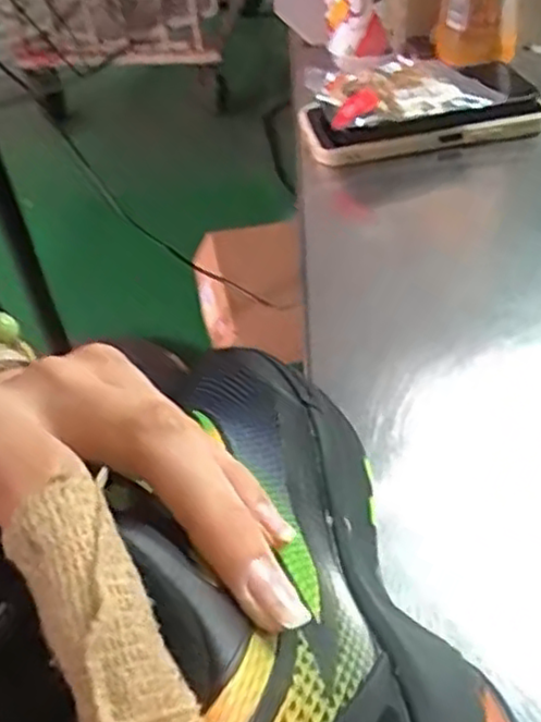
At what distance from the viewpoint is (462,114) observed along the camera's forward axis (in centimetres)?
48.3

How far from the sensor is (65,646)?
12.8cm

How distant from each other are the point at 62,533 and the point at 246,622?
41 millimetres

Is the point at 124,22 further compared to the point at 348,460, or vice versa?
the point at 124,22

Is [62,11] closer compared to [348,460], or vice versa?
[348,460]

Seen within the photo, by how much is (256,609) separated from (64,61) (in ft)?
7.060

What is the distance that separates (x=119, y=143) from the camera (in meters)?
2.133

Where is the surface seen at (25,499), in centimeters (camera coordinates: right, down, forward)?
(-4.4, 2.5, 13.9)

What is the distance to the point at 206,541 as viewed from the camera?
15.5 centimetres

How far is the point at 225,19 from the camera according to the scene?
7.166 ft

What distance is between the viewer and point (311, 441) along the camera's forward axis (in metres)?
0.263

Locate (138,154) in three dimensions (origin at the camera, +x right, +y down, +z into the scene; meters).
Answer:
(-0.364, -0.585, 2.123)

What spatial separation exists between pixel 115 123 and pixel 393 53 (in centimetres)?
167.6

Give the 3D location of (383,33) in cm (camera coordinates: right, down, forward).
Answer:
(9.3, -26.4, 58.3)

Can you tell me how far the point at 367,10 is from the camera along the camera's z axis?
22.21 inches

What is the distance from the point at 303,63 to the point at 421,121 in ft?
0.723

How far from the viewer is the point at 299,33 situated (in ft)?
2.115

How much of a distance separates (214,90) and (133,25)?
0.255 meters

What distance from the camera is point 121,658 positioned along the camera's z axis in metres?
0.125

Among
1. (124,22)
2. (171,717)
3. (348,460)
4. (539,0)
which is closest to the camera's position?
(171,717)

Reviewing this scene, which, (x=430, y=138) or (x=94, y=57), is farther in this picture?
(x=94, y=57)

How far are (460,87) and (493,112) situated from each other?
2.9 cm

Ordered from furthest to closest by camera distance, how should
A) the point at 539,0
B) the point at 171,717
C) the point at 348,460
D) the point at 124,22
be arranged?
the point at 124,22
the point at 539,0
the point at 348,460
the point at 171,717
